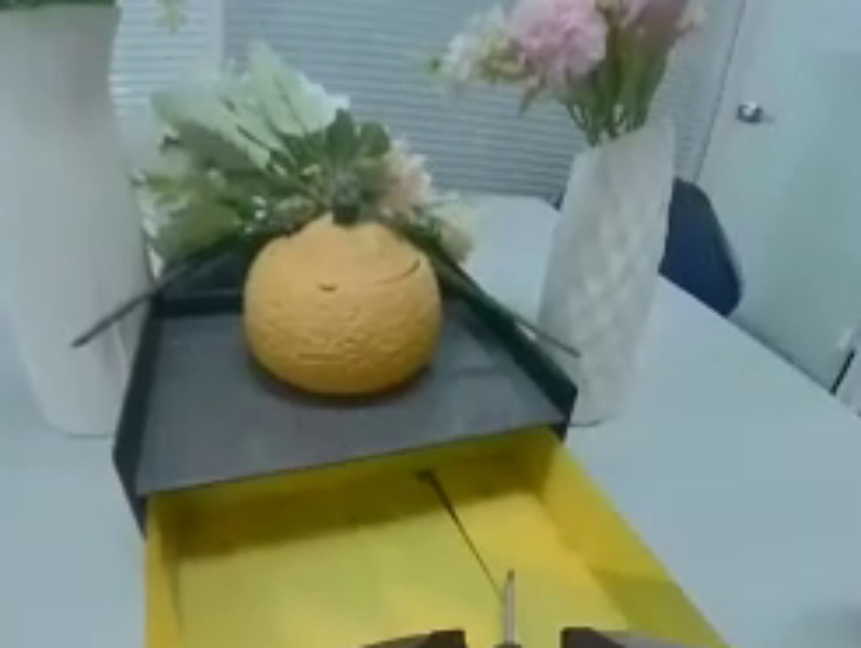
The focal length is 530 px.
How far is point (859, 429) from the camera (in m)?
0.42
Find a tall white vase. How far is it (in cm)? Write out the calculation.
Position in the image: (603, 267)
Opposite edges: (550, 255), (656, 276)
Size in pixels = sqrt((656 - 550)^2 + (276 - 255)^2) = 108 px
Actual size: about 6.5 cm
Distance from the camera = focal length * actual size / size in pixels = 530 * 6.5 / 108 = 31.9 cm
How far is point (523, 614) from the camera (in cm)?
22.6
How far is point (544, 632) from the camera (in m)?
0.22
